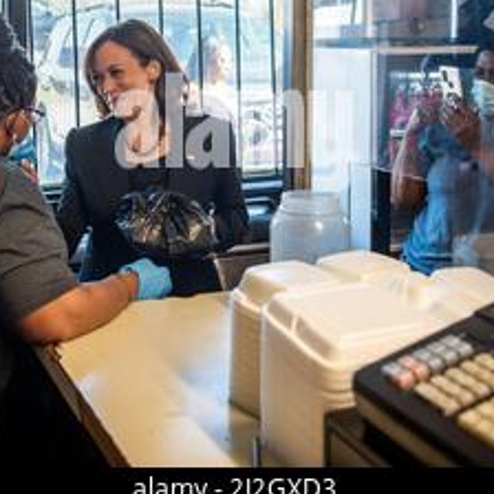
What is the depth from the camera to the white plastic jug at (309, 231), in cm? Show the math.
Opposite edges: (269, 227), (349, 227)
Real size across the line of sight ≈ 15.7 cm
Apparent size = 349 − 269 = 80 px
Focal length ≈ 760 px
Distance = focal length × real size ÷ apparent size = 760 × 15.7 ÷ 80 = 149.2 cm
